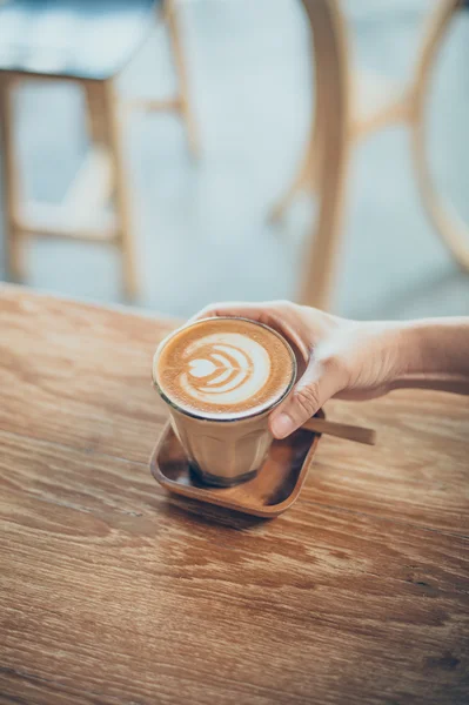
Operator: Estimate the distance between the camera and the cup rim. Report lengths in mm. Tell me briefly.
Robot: Approximately 600 millimetres.
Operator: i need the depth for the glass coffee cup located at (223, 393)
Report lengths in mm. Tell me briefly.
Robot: I'd say 621 millimetres.
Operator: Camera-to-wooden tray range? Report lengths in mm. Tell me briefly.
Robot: It's 644 millimetres away.
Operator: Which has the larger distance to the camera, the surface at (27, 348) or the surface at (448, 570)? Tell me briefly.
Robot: It would be the surface at (27, 348).
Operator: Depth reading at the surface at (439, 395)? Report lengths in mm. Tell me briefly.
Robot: Roughly 709 millimetres.
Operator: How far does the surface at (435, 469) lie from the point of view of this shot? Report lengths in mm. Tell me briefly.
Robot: I'd estimate 670 millimetres.
